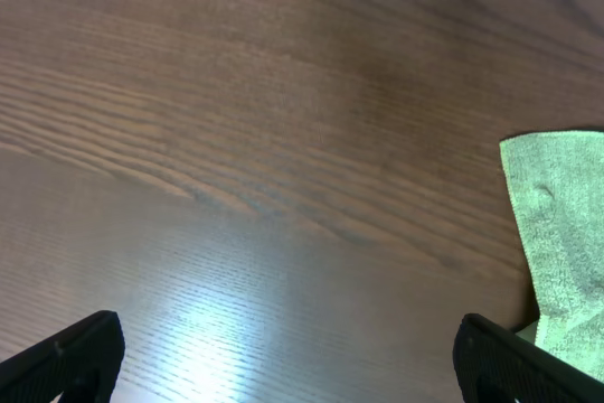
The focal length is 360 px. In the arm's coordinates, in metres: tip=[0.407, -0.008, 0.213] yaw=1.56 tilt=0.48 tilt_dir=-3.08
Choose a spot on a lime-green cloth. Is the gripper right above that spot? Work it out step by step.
Lime-green cloth: pixel (571, 168)
Where the gripper would land: (291, 247)
Error right in the picture ~ 0.235 m
Error up in the picture ~ 0.070 m
Picture right, in the arm's axes = (cos(yaw), sin(yaw)) = (cos(1.56), sin(1.56)) = (0.011, 1.000)
Picture up, in the arm's axes = (-sin(yaw), cos(yaw)) = (-1.000, 0.011)
Move = error right * picture right + error up * picture up = 0.235 * (0.011, 1.000) + 0.070 * (-1.000, 0.011) = (-0.067, 0.236) m
Goal = tip + move = (0.407, -0.008) + (-0.067, 0.236) = (0.340, 0.228) m
Distance to move = sqrt((-0.067)**2 + 0.236**2) = 0.245 m
Lined up (within 0.02 m)? 0.245 >= 0.02, so no
